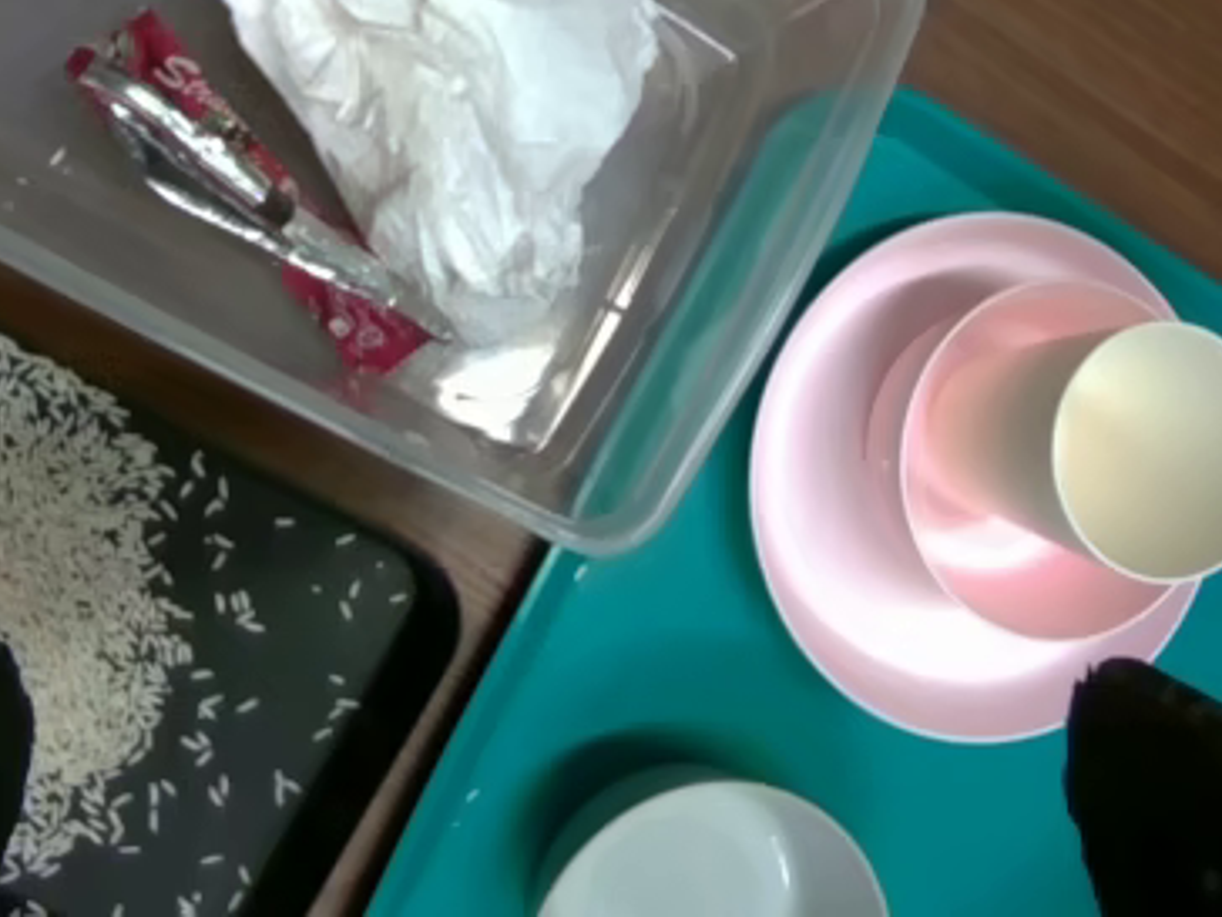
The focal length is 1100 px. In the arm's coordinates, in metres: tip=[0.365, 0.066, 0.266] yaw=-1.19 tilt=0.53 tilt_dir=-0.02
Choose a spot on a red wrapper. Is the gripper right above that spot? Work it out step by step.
Red wrapper: pixel (374, 334)
Where the gripper would land: (391, 471)
Offset right in the image ≈ 0.001 m
Offset up in the image ≈ 0.034 m
Image right, in the arm's axes = (cos(yaw), sin(yaw)) = (cos(-1.19), sin(-1.19)) = (0.372, -0.928)
Image up, in the arm's axes = (-sin(yaw), cos(yaw)) = (0.928, 0.372)
Move = offset right · image right + offset up · image up = 0.001 · (0.372, -0.928) + 0.034 · (0.928, 0.372) = (0.032, 0.012) m
New position = tip + move = (0.365, 0.066) + (0.032, 0.012) = (0.397, 0.078) m
Length of the move = √(0.032² + 0.012²) = 0.034 m
Lined up (within 0.02 m)? 0.034 ≥ 0.02, so no
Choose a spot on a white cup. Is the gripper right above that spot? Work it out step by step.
White cup: pixel (1106, 441)
Where the gripper would land: (391, 471)
Offset right in the image ≈ 0.214 m
Offset up in the image ≈ 0.004 m
Image right, in the arm's axes = (cos(yaw), sin(yaw)) = (cos(-1.19), sin(-1.19)) = (0.372, -0.928)
Image up, in the arm's axes = (-sin(yaw), cos(yaw)) = (0.928, 0.372)
Move = offset right · image right + offset up · image up = 0.214 · (0.372, -0.928) + 0.004 · (0.928, 0.372) = (0.083, -0.197) m
New position = tip + move = (0.365, 0.066) + (0.083, -0.197) = (0.448, -0.131) m
Length of the move = √(0.083² + (-0.197)²) = 0.214 m
Lined up (within 0.02 m)? 0.214 ≥ 0.02, so no
